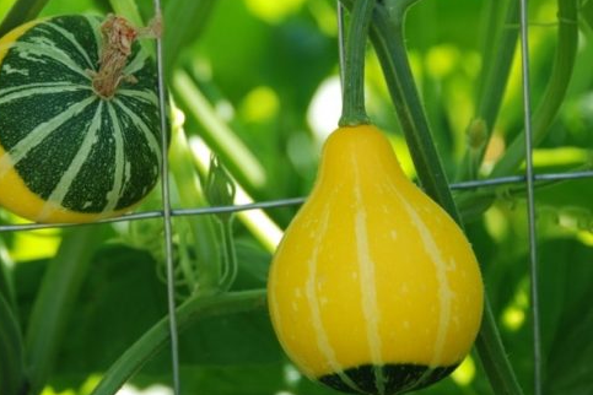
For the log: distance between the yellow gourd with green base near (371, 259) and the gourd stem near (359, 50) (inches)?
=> 2.9 in.
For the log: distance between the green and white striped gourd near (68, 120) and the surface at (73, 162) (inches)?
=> 0.6 in.
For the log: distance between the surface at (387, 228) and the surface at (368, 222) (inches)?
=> 0.3 in.
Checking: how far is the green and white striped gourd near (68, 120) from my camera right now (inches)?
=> 32.0 in.
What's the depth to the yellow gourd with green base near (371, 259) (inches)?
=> 29.1 in.
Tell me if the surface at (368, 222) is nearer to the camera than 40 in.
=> Yes.
